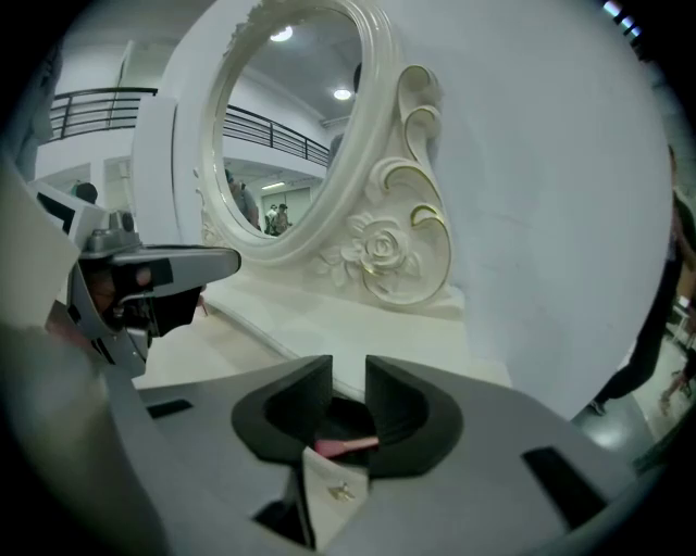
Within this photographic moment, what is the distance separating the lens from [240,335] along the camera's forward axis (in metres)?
0.301

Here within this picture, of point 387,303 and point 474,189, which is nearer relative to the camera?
point 474,189

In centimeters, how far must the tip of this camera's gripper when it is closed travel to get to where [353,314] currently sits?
12.5

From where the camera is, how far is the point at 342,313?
0.234 m

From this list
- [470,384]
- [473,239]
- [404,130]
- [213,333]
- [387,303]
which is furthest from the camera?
[213,333]

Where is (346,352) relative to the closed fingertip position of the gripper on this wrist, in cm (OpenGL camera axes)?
(0.8, -2.9, -5.8)

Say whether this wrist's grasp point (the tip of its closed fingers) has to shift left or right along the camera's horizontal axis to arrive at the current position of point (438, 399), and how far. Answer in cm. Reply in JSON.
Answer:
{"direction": "right", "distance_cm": 4.5}

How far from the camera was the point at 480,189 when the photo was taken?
144mm

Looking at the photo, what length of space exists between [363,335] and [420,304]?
3.29 inches

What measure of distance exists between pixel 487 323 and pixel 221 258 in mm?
322

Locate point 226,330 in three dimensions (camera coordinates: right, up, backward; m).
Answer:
(-0.267, -0.126, -0.313)

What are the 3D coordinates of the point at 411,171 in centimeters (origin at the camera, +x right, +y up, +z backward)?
(7.1, 11.2, -15.0)

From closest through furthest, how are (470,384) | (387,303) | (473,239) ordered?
(470,384), (473,239), (387,303)

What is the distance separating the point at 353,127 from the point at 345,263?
17.8 centimetres

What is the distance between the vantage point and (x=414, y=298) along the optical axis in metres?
0.203

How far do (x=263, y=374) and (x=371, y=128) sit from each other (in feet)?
0.788

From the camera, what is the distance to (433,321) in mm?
198

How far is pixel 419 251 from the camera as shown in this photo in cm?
18.5

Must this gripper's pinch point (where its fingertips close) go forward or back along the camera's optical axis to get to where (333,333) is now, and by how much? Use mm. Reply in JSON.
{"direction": "forward", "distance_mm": 87}

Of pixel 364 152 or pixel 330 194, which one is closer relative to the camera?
pixel 364 152

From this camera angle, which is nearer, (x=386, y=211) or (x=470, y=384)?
(x=470, y=384)

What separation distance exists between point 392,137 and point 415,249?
0.133 m

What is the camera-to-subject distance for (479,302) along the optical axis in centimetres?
18.4

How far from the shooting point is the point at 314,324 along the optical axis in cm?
21.3

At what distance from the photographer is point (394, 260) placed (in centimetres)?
18.2

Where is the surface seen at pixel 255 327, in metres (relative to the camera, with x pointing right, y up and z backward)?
(-0.123, -0.071, -0.201)
